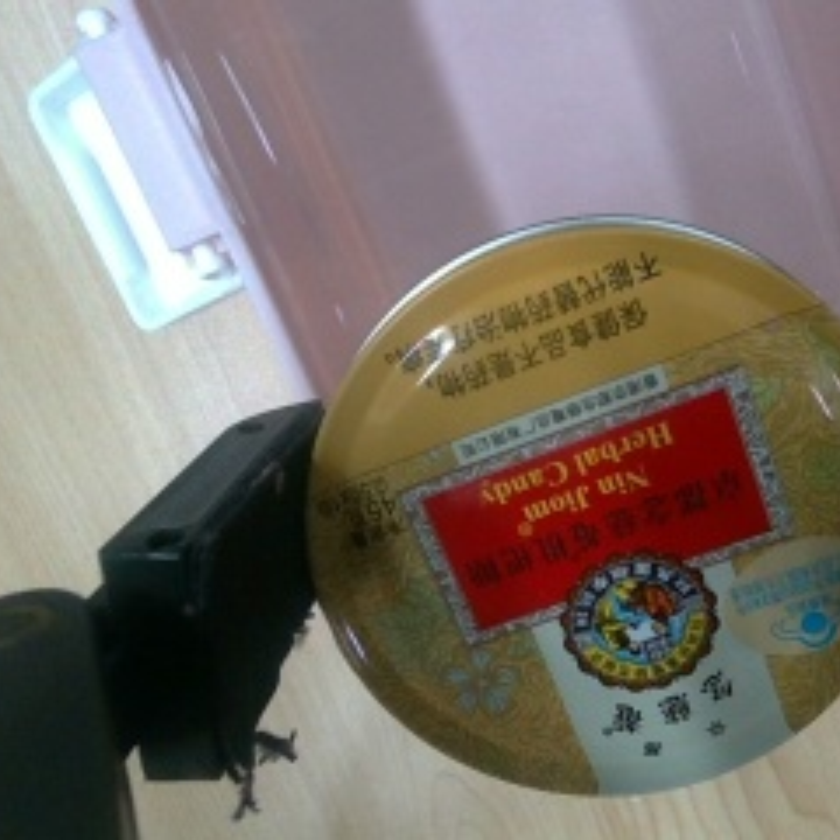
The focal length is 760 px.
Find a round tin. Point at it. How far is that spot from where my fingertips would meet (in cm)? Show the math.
Where the fingertips would meet: pixel (580, 463), depth ≈ 11.2 cm
Round tin: pixel (610, 495), depth ≈ 8.0 cm
Forward = object depth − fingertip depth = 8.0 − 11.2 = -3.2 cm
Right of the fingertips ≈ 0.1 cm
Down from the fingertips ≈ 0.1 cm
Total distance = √(forward² + right² + down²) = √((-3.2)² + 0.1² + 0.1²) = 3.2 cm
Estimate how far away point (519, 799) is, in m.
0.277
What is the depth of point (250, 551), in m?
0.074
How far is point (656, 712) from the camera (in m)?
0.084
